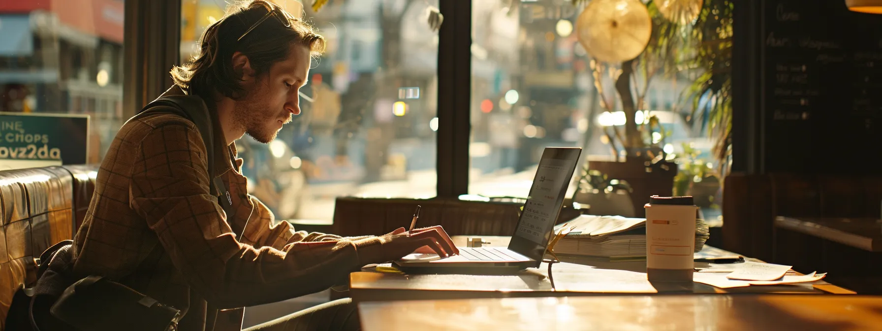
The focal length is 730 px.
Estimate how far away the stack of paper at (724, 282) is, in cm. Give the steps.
Edge pixels: (694, 281), (826, 273)
Real span ~ 26.9 cm
Apparent span = sqrt((826 - 694)**2 + (281 - 273)**2) = 132 px
Depth = focal length * real span / apparent span = 730 * 26.9 / 132 = 148.8 cm
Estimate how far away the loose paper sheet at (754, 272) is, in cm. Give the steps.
Edge pixels: (726, 277), (791, 267)
Real span ~ 13.9 cm
Apparent span = sqrt((791 - 726)**2 + (277 - 267)**2) = 66 px
Depth = focal length * real span / apparent span = 730 * 13.9 / 66 = 153.7 cm
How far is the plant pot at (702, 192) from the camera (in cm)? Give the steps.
Edge pixels: (704, 177), (704, 208)
Real span ~ 17.1 cm
Apparent span = 208 - 177 = 31 px
Depth = focal length * real span / apparent span = 730 * 17.1 / 31 = 402.7 cm
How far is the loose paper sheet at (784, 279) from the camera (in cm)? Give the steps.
Edge pixels: (749, 284), (826, 273)
Real span ~ 15.3 cm
Apparent span = sqrt((826 - 749)**2 + (284 - 273)**2) = 78 px
Depth = focal length * real span / apparent span = 730 * 15.3 / 78 = 143.2 cm
